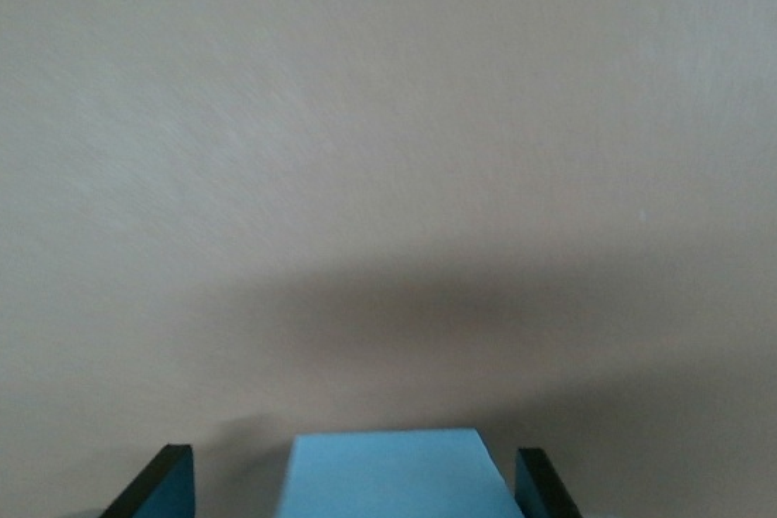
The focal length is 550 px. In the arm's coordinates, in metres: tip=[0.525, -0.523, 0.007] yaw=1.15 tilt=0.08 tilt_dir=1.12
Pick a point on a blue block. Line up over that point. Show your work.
Blue block: at (391, 507)
Spot straight below the gripper: (356, 458)
Gap right in the image ≈ 0.008 m
Gap up in the image ≈ 0.001 m
Image right, in the arm's axes = (cos(yaw), sin(yaw)) = (cos(1.15), sin(1.15)) = (0.408, 0.913)
Image up, in the arm's axes = (-sin(yaw), cos(yaw)) = (-0.913, 0.408)
Move = gap right * image right + gap up * image up = 0.008 * (0.408, 0.913) + 0.001 * (-0.913, 0.408) = (0.002, 0.008) m
Goal = tip + move = (0.525, -0.523) + (0.002, 0.008) = (0.527, -0.515) m
Distance to move = sqrt(0.002^2 + 0.008^2) = 0.008 m
Lined up already (within 0.02 m)? 0.008 < 0.02, so yes
